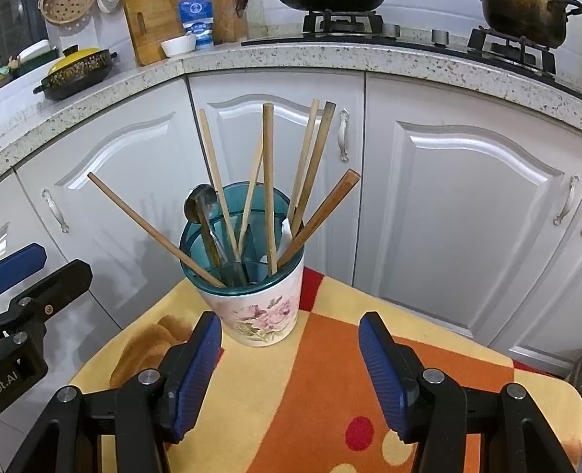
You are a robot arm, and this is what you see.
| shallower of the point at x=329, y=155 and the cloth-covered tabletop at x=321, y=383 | the cloth-covered tabletop at x=321, y=383 |
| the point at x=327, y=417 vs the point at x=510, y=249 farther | the point at x=510, y=249 |
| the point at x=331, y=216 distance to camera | 697 millimetres |
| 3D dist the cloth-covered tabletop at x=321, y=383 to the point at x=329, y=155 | 449 millimetres |
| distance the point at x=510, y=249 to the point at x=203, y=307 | 575 millimetres |
